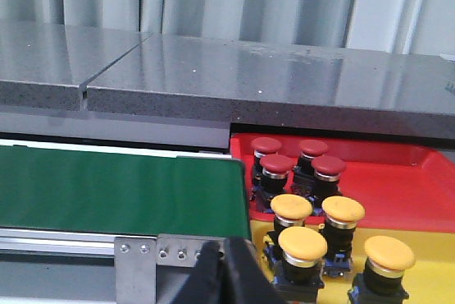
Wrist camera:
Q1. To drag the yellow button seen at column 300, row 241 toward the middle of the image, which side of it do you hold, right or left?
A1. left

Q2. Hooking the red tray seen at column 409, row 188 and towing it leftward across the picture would take it which way, toward the centre or away from the centre?
A2. toward the centre

